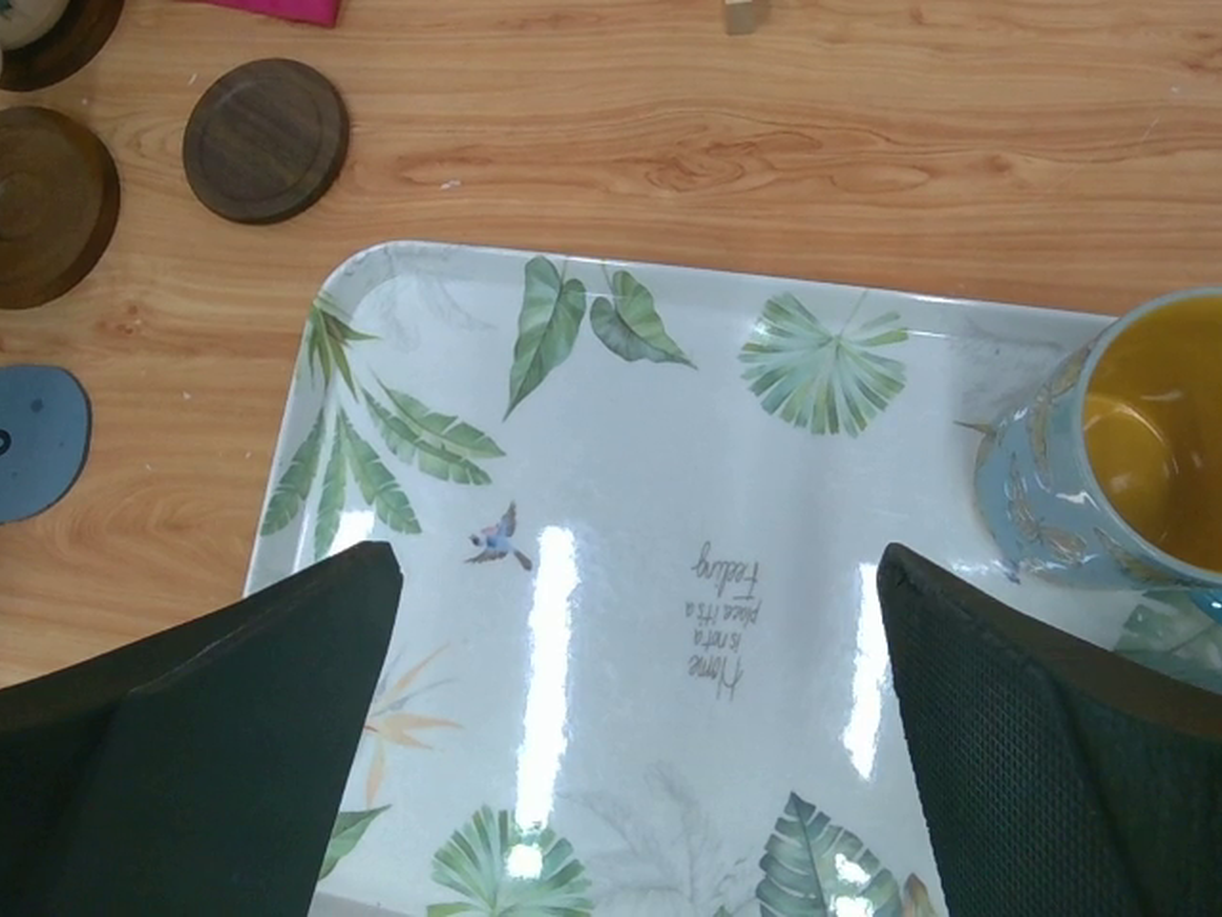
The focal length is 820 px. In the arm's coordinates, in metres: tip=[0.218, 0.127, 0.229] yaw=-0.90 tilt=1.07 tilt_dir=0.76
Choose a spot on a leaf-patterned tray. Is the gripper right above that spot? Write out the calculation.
Leaf-patterned tray: at (636, 447)
Going straight down, the gripper lands at: (724, 591)
Gap right in the picture ≈ -0.038 m
Gap up in the picture ≈ 0.063 m
Picture right, in the arm's axes = (cos(yaw), sin(yaw)) = (cos(-0.90), sin(-0.90)) = (0.622, -0.783)
Picture up, in the arm's axes = (-sin(yaw), cos(yaw)) = (0.783, 0.622)
Move = gap right × picture right + gap up × picture up = -0.038 × (0.622, -0.783) + 0.063 × (0.783, 0.622) = (0.026, 0.069) m
Target = tip + move = (0.218, 0.127) + (0.026, 0.069) = (0.244, 0.196) m
Distance to move = √(0.026² + 0.069²) = 0.074 m
Lined up (within 0.02 m)? 0.074 ≥ 0.02, so no
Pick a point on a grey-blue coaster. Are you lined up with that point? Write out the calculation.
Grey-blue coaster: at (12, 449)
Going straight down, the gripper lands at: (724, 591)
Gap right in the picture ≈ -0.363 m
Gap up in the picture ≈ 0.071 m
Picture right, in the arm's axes = (cos(yaw), sin(yaw)) = (cos(-0.90), sin(-0.90)) = (0.622, -0.783)
Picture up, in the arm's axes = (-sin(yaw), cos(yaw)) = (0.783, 0.622)
Move = gap right × picture right + gap up × picture up = -0.363 × (0.622, -0.783) + 0.071 × (0.783, 0.622) = (-0.170, 0.328) m
Target = tip + move = (0.218, 0.127) + (-0.170, 0.328) = (0.048, 0.455) m
Distance to move = √((-0.170)² + 0.328²) = 0.369 m
Lined up (within 0.02 m)? 0.369 ≥ 0.02, so no
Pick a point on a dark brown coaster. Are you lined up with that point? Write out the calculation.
Dark brown coaster: at (266, 132)
Going straight down, the gripper lands at: (724, 591)
Gap right in the picture ≈ -0.232 m
Gap up in the picture ≈ 0.231 m
Picture right, in the arm's axes = (cos(yaw), sin(yaw)) = (cos(-0.90), sin(-0.90)) = (0.622, -0.783)
Picture up, in the arm's axes = (-sin(yaw), cos(yaw)) = (0.783, 0.622)
Move = gap right × picture right + gap up × picture up = -0.232 × (0.622, -0.783) + 0.231 × (0.783, 0.622) = (0.037, 0.325) m
Target = tip + move = (0.218, 0.127) + (0.037, 0.325) = (0.255, 0.452) m
Distance to move = √(0.037² + 0.325²) = 0.327 m
Lined up (within 0.02 m)? 0.327 ≥ 0.02, so no
